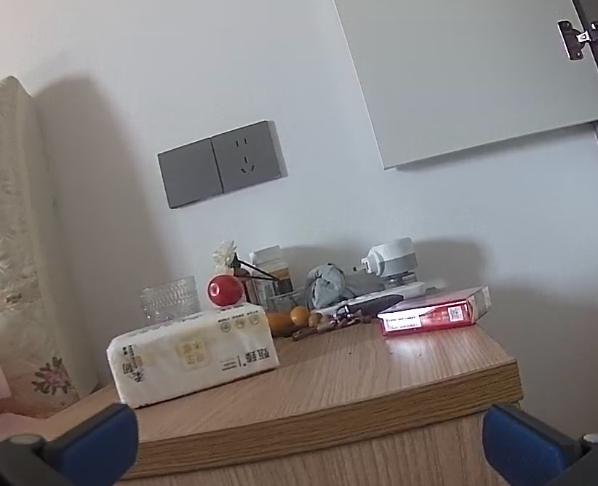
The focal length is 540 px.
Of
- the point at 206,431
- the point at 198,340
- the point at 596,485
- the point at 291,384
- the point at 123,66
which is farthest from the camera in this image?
the point at 123,66

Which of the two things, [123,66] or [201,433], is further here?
[123,66]

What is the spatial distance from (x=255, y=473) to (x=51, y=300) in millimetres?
512

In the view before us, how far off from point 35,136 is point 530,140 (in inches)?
28.97

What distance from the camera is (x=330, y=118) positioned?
2.429ft

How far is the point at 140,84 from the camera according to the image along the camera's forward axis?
2.544 feet

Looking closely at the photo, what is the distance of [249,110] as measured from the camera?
755 millimetres

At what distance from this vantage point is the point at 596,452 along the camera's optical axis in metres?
0.079

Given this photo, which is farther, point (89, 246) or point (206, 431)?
point (89, 246)

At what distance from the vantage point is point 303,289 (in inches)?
26.88

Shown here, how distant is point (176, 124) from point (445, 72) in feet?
1.275

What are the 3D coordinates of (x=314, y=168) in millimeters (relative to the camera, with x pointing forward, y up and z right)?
(744, 103, 21)

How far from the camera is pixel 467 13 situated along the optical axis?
68.6 centimetres

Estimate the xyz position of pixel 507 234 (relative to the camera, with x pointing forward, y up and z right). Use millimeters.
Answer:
(712, 14, 288)

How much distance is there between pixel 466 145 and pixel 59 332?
615mm

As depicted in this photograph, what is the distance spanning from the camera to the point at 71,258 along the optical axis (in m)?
0.790

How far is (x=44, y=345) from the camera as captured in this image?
67.8 centimetres

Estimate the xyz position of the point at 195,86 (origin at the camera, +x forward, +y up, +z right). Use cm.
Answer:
(76.5, 23.0, -15.2)

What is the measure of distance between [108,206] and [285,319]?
34.5 cm

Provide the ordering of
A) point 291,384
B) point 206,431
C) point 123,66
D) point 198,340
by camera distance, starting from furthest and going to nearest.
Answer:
point 123,66 → point 198,340 → point 291,384 → point 206,431

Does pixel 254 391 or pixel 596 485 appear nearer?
pixel 596 485

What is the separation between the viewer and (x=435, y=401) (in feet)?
0.936

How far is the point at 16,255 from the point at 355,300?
0.465 meters
